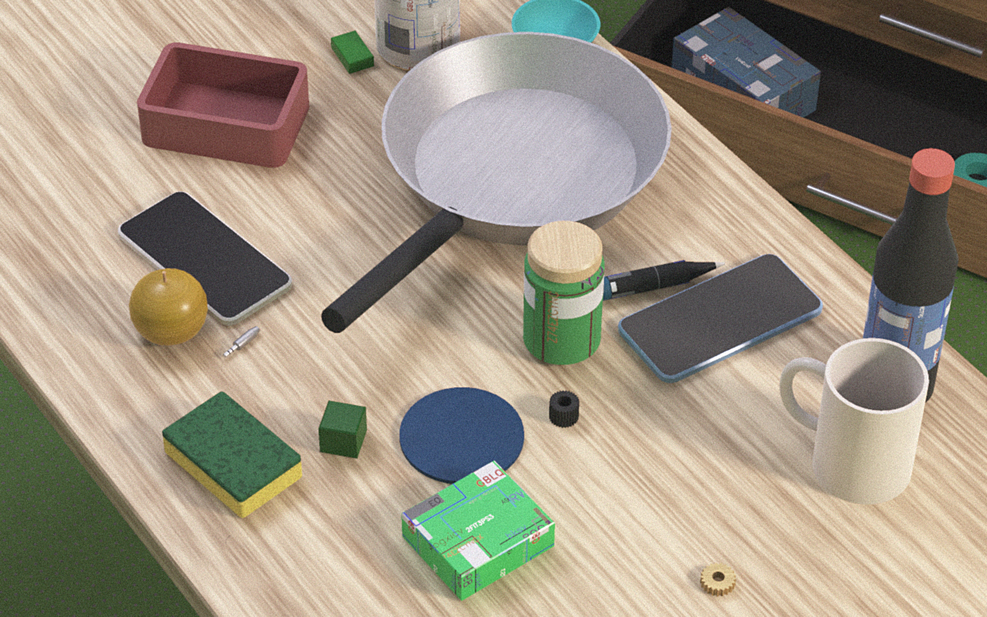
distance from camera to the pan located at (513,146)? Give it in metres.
About 2.17 m
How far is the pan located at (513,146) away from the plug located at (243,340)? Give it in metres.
About 0.31 m
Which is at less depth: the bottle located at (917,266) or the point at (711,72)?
The bottle located at (917,266)
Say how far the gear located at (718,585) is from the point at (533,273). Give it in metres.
About 0.28 m
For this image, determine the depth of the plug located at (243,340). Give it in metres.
About 2.01 m
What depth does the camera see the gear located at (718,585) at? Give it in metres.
About 1.84 m
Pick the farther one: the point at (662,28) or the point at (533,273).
The point at (662,28)
